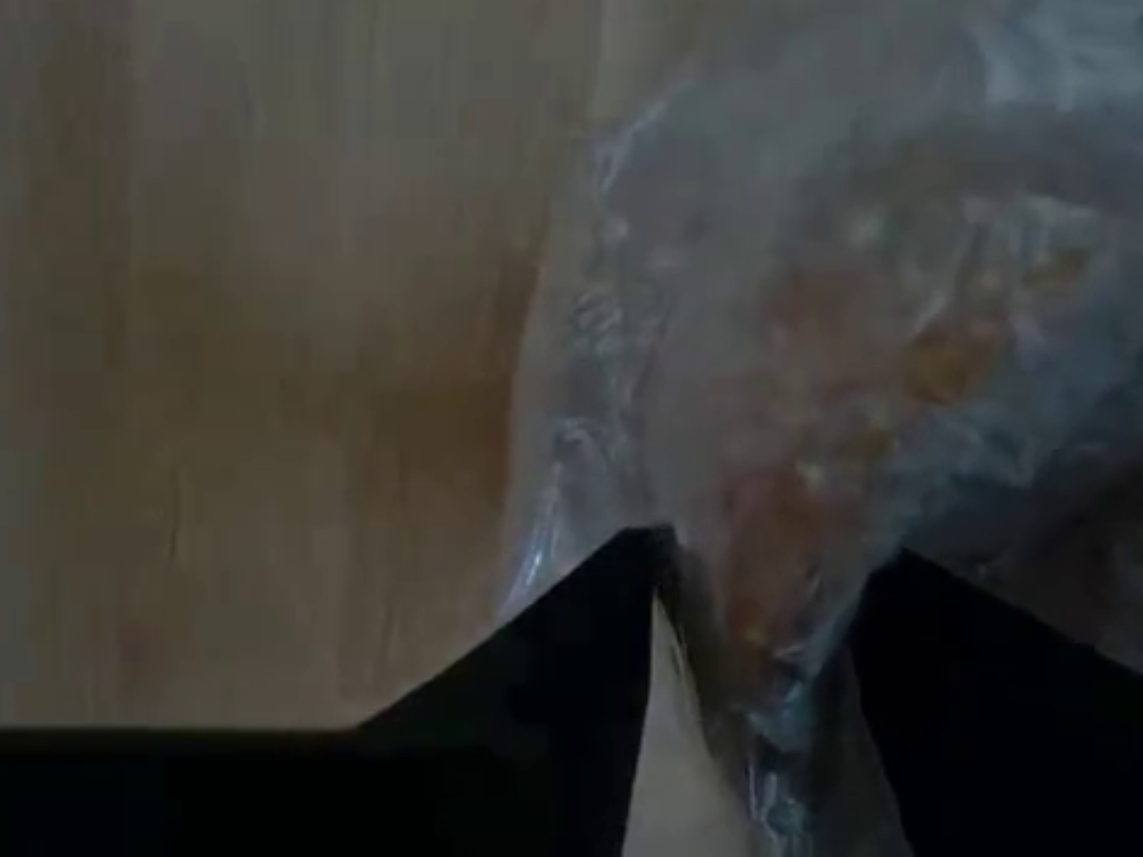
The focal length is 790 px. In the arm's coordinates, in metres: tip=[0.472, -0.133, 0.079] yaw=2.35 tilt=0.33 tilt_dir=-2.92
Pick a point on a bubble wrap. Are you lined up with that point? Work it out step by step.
Bubble wrap: pixel (746, 620)
Spot straight below the gripper: (746, 562)
Gap right in the picture ≈ -0.003 m
Gap up in the picture ≈ -0.006 m
Picture right, in the arm's axes = (cos(yaw), sin(yaw)) = (cos(2.35), sin(2.35)) = (-0.703, 0.711)
Picture up, in the arm's axes = (-sin(yaw), cos(yaw)) = (-0.711, -0.703)
Move = gap right × picture right + gap up × picture up = -0.003 × (-0.703, 0.711) + (-0.006) × (-0.711, -0.703) = (0.006, 0.002) m
Goal = tip + move = (0.472, -0.133) + (0.006, 0.002) = (0.478, -0.131) m
Length of the move = √(0.006² + 0.002²) = 0.006 m
Lined up (within 0.02 m)? 0.006 < 0.02, so yes
